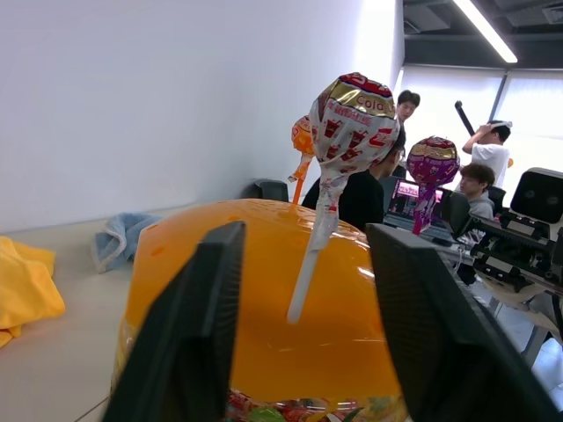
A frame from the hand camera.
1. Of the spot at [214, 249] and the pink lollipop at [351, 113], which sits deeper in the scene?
the pink lollipop at [351, 113]
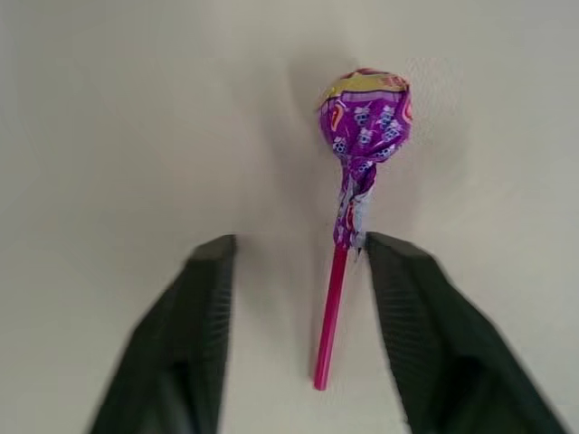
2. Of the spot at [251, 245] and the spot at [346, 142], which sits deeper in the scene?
the spot at [251, 245]
